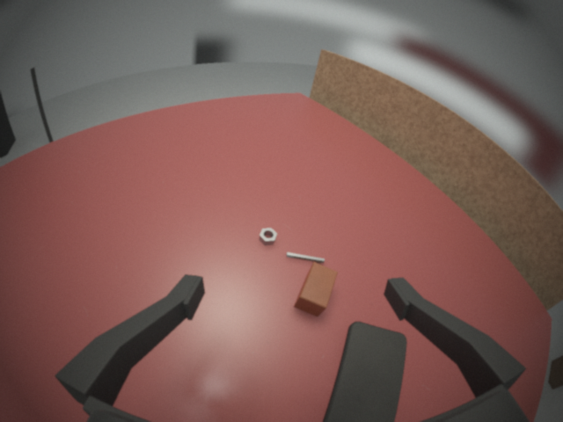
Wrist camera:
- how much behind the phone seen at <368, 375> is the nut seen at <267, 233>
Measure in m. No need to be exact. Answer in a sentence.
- It's 0.11 m farther away.
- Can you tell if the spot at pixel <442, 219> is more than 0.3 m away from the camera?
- Yes.
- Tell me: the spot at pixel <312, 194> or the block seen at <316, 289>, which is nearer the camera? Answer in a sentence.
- The block seen at <316, 289> is closer.
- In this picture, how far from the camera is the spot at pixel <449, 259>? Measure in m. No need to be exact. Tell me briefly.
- Depth: 0.32 m.
